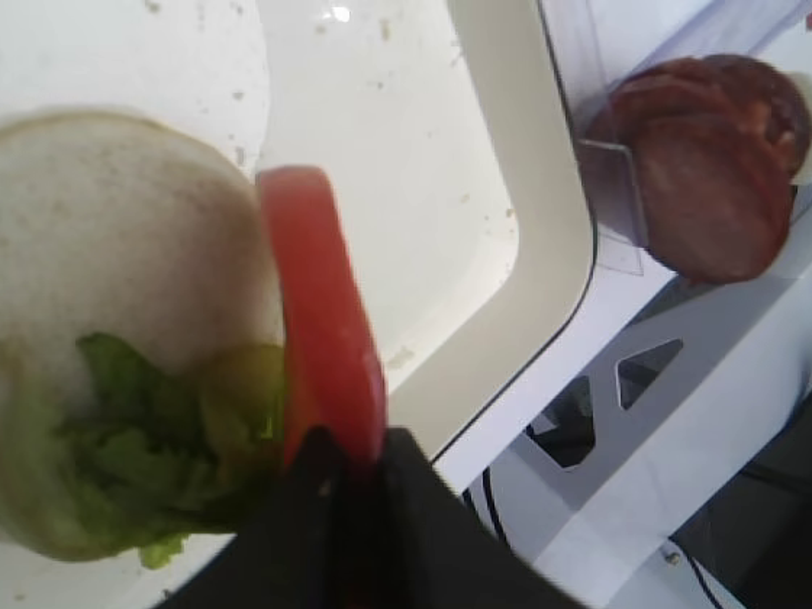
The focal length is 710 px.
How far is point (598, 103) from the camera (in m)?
0.21
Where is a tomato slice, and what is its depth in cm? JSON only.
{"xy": [335, 383], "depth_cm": 10.8}
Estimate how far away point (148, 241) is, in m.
0.15
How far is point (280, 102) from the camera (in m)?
0.18
